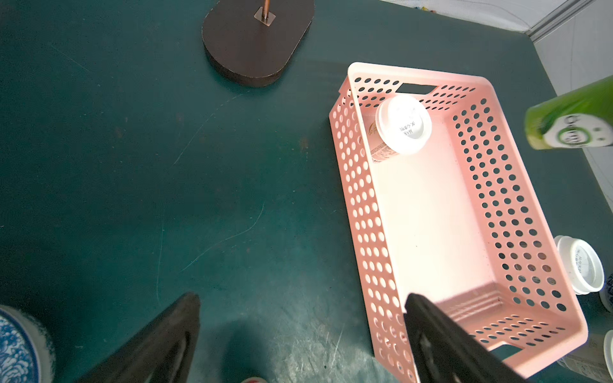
Please report the distance between the fingertips and the lid at pixel (403,120). Roughly is fine.
246 millimetres

